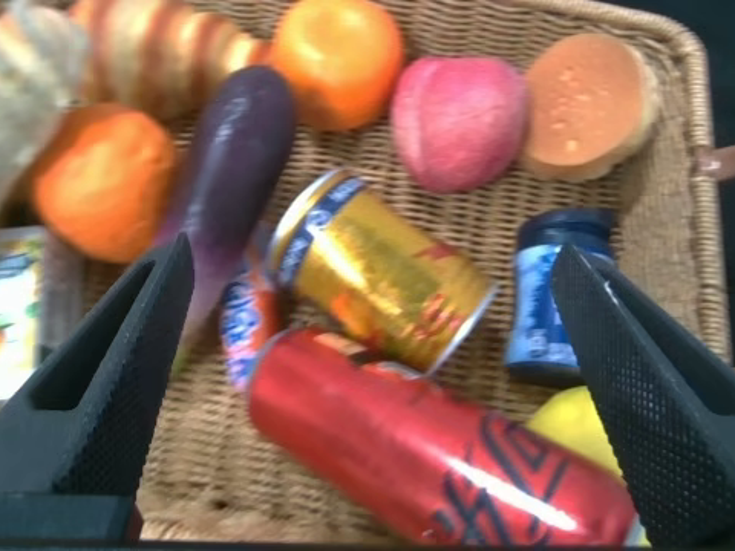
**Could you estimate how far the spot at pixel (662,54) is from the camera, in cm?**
Depth: 29.1 centimetres.

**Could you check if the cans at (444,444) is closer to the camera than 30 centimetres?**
yes

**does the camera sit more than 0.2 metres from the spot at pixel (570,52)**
yes

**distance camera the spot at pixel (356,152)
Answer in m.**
0.305 metres, roughly.

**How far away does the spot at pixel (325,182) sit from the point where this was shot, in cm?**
Depth: 22.4 centimetres.

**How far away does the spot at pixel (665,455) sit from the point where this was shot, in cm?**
The camera is 8.5 centimetres from the spot at pixel (665,455).

